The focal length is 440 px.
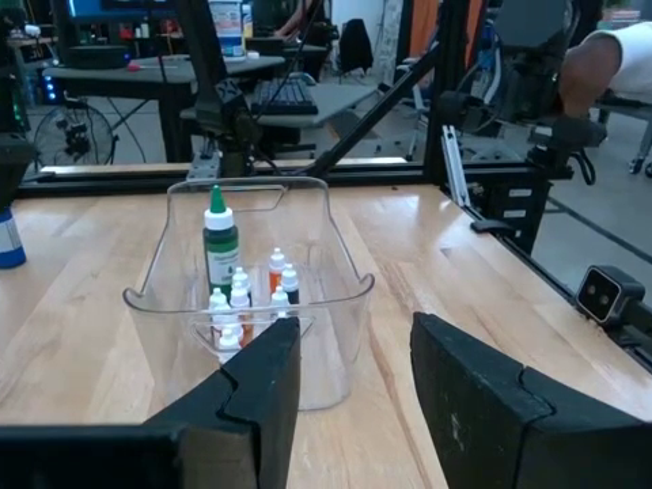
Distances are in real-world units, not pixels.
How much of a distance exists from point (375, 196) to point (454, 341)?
66.1 centimetres

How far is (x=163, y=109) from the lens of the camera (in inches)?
41.88

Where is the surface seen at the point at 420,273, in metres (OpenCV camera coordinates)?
(0.109, 0.034, 0.516)

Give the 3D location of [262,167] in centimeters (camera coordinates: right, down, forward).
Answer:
(-11.5, -13.9, 79.8)

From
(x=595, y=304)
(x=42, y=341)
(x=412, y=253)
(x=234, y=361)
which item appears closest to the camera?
(x=234, y=361)

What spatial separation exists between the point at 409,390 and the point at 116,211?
0.519 metres

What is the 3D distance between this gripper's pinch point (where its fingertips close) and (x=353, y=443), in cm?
22.8

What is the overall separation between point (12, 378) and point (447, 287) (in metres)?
0.421

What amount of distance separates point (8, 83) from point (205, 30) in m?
0.277

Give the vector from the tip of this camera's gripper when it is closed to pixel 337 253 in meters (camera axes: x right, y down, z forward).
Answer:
(0.004, -0.012, 0.314)

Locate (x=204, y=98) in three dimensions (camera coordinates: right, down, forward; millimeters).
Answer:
(-187, -224, 668)

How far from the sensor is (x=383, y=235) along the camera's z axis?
605mm

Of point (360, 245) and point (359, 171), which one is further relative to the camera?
point (359, 171)

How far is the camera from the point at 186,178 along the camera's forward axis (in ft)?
2.437

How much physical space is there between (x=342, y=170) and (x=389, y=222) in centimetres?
19.5

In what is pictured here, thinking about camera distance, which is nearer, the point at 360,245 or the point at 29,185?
the point at 360,245

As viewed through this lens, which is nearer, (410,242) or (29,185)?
(410,242)

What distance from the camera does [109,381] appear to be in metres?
0.350

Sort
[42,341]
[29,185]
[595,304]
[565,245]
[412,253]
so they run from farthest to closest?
[565,245]
[29,185]
[412,253]
[595,304]
[42,341]

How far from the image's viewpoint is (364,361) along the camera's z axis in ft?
1.243

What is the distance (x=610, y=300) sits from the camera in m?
0.412

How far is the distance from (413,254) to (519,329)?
6.61 inches

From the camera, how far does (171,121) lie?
1.067m

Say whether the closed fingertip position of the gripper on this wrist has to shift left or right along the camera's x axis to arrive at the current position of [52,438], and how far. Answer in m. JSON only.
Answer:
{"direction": "left", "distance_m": 0.028}

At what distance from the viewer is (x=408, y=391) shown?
1.146ft

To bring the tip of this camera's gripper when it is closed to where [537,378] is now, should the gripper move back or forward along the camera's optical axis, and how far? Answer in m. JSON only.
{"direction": "back", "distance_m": 0.039}

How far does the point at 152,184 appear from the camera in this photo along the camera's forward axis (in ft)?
2.391
